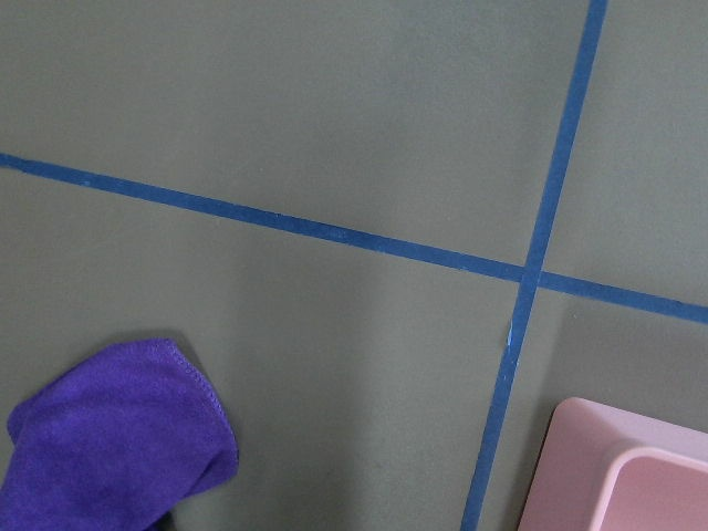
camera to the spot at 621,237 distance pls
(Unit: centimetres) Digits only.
30.3
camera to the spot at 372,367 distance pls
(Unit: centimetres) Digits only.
32.1
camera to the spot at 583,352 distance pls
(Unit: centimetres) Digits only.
30.9
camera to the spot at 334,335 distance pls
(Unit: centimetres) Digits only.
32.2
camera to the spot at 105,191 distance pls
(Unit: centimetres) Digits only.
33.1
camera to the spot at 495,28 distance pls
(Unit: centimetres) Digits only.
30.4
